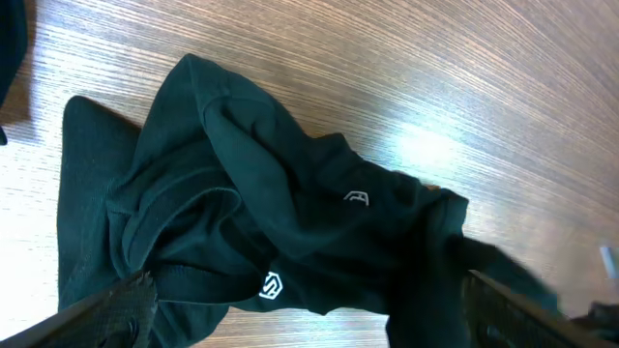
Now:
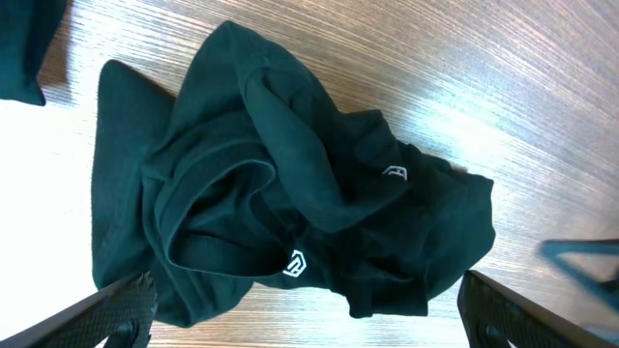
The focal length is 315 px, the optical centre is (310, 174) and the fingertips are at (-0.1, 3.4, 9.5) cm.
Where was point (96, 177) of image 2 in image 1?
[61, 213]
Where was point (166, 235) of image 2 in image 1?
[135, 266]
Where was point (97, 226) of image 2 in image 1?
[63, 262]
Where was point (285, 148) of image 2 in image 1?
[246, 175]
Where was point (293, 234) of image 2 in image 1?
[267, 257]
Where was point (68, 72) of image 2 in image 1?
[31, 110]
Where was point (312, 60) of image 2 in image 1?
[278, 87]
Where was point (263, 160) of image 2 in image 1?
[228, 187]
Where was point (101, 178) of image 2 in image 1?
[66, 213]
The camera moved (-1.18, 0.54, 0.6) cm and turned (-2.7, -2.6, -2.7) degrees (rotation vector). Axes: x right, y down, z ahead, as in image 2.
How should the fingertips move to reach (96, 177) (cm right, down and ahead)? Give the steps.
Same point in image 1: (61, 213)
Lens distortion: small
Corrected for the turn = (61, 213) rotated by (2.7, 2.6, 2.7) degrees = (83, 186)
Parallax in x = 83 - 96 = -13 px
Pixels from centre = 83 - 310 = -227 px
Depth = (focal length × move right - pixels from centre × move ahead) / parallax = (315 × (-1.18) - (-227) × 0.6) / (-13) = (-371.7 - (-136.2)) / (-13) = -235.5 / (-13) = 18.1 cm
Right of the camera = (x - centre x) × depth / focal length = (96 - 310) × 18.1 / 315 = -12.3 cm
Down from the camera = (y - centre y) × depth / focal length = (177 - 174) × 18.1 / 315 = 0.2 cm
From the fingertips = (right, down, depth) - fingertips = (-12.3, 0.2, 18.1) - (-0.1, 3.4, 9.5) = (-12.2, -3.2, 8.6) cm
Would closing now pinch that exact spot? no
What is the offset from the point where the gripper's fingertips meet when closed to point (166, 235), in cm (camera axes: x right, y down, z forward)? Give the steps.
Same point in image 1: (135, 266)
Lens distortion: small, but there's too little parallax to triangulate reliably
Depth by eye ≈ 16.5 cm
Right of the camera = (x - centre x) × depth / focal length = (166 - 310) × 16.5 / 315 = -7.5 cm
Down from the camera = (y - centre y) × depth / focal length = (235 - 174) × 16.5 / 315 = 3.2 cm
From the fingertips = (right, down, depth) - fingertips = (-7.5, 3.2, 16.5) - (-0.1, 3.4, 9.5) = (-7.4, -0.2, 7.0) cm
Would closing now pinch that exact spot? no
